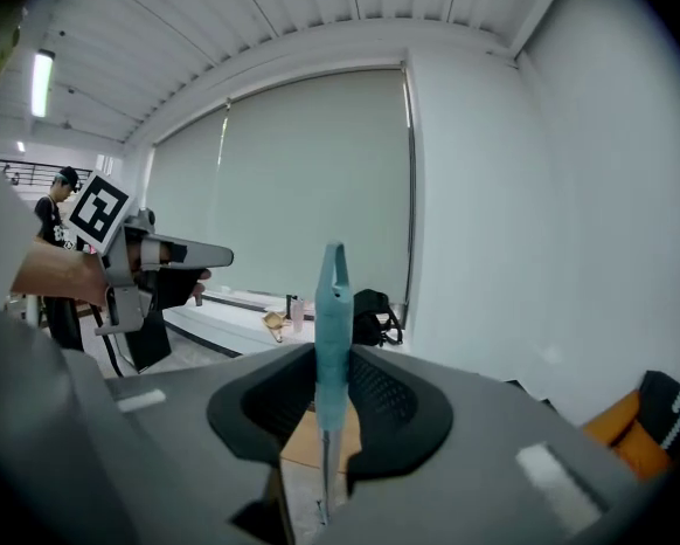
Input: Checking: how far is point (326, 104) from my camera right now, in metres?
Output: 1.041 m
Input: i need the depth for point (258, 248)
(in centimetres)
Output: 134.0 cm
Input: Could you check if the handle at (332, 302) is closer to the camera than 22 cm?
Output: yes
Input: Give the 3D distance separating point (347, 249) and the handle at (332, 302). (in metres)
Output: 1.144 m
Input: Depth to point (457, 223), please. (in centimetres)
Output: 85.8 cm
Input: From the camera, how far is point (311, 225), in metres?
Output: 1.233 m
